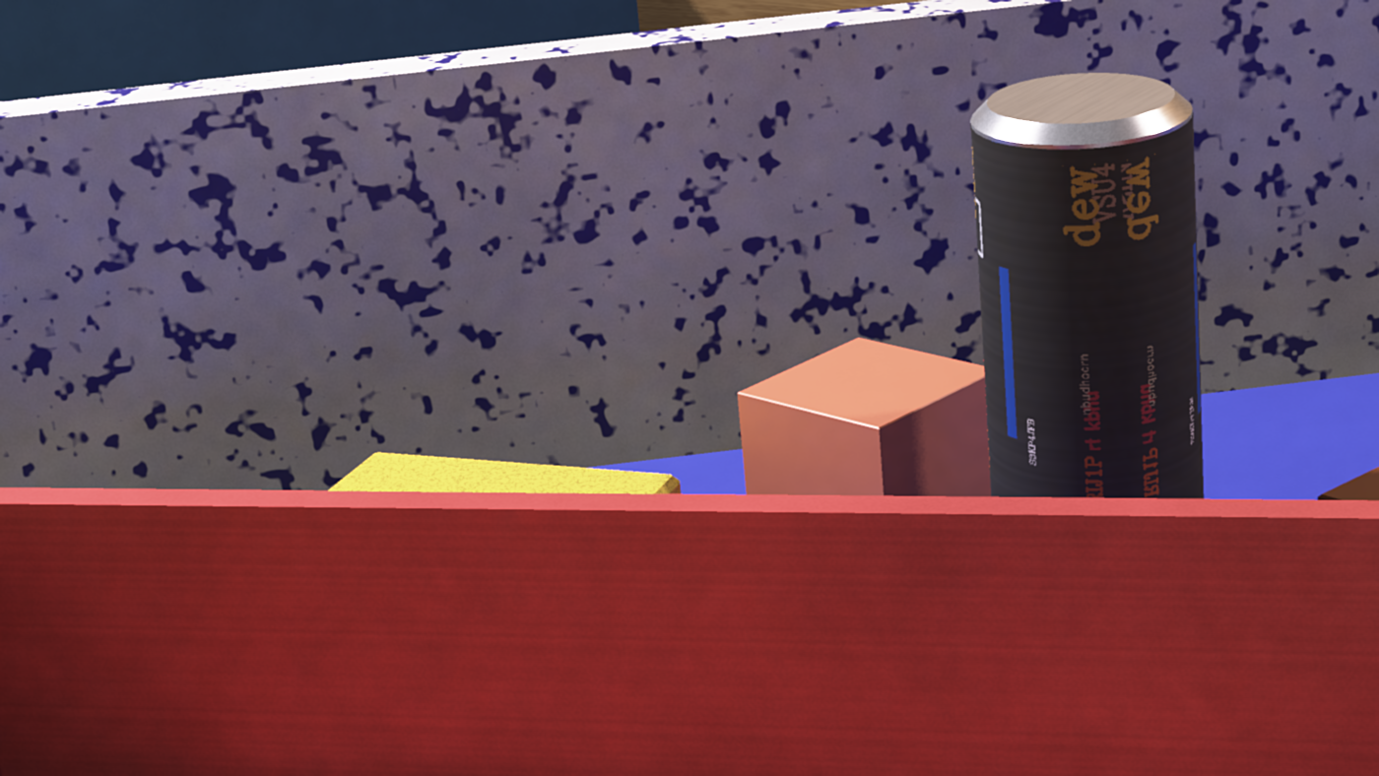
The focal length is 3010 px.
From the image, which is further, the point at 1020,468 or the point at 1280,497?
the point at 1280,497

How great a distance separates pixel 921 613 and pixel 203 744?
0.177 metres

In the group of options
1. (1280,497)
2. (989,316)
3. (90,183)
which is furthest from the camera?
(90,183)

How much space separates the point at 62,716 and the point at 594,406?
0.291 metres

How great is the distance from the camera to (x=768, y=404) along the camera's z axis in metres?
0.790

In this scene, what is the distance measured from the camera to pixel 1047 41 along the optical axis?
944mm

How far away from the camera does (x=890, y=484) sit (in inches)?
30.38

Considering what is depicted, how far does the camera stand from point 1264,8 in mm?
948

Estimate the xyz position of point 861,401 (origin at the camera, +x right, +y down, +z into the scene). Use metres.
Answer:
(0.045, 0.003, 0.783)

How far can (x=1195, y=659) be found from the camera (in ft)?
2.107

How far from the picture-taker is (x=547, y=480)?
31.83 inches

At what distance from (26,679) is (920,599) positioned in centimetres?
21.7

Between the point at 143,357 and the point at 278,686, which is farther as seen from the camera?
the point at 143,357

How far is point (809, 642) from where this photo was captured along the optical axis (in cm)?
66.2

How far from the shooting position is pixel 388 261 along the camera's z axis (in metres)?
0.946

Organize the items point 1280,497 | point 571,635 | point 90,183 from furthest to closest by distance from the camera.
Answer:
point 90,183 > point 1280,497 > point 571,635

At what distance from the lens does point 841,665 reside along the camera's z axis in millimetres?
662

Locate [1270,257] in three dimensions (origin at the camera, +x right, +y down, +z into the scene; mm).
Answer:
(188, -42, 977)

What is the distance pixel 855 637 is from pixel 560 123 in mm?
319

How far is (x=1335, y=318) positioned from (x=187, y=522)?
44.6 cm

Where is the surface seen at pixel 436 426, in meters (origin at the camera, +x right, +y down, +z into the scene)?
(-0.081, 0.012, 0.966)

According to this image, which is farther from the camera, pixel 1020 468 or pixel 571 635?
pixel 1020 468

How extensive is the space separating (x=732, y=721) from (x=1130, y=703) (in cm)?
8.9
